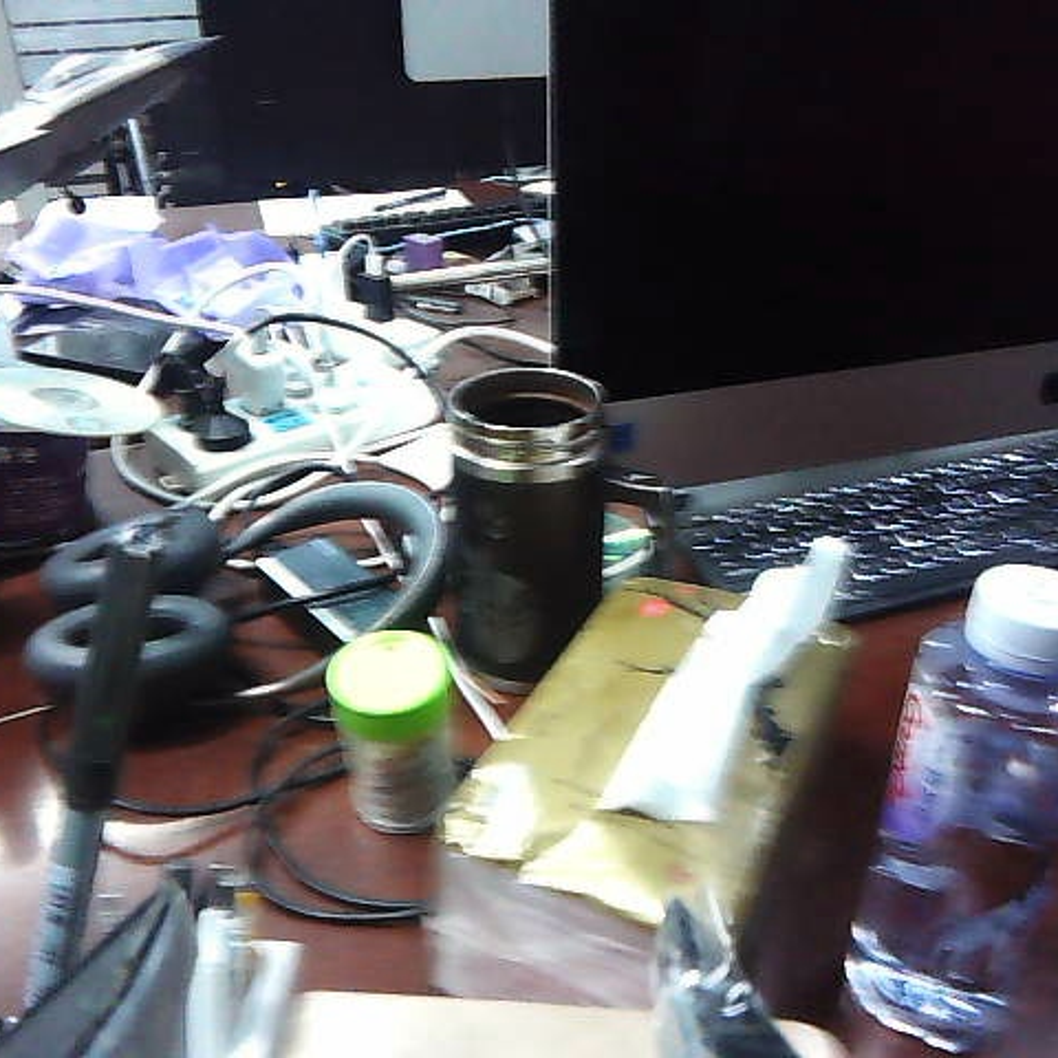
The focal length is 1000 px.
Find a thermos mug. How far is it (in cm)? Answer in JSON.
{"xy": [527, 532], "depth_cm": 48.2}
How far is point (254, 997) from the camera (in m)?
0.273
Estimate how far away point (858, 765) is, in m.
0.481
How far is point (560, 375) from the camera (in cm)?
50.6
